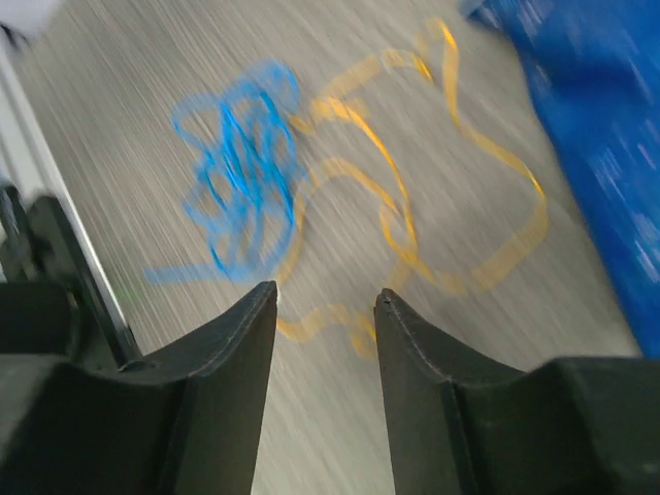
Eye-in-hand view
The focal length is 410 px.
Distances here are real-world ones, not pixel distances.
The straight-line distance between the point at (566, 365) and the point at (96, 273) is 29.8cm.
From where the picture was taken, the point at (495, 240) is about 16.7cm away.
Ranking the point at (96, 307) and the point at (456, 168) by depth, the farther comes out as the point at (96, 307).
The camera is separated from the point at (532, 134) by 16.5cm.
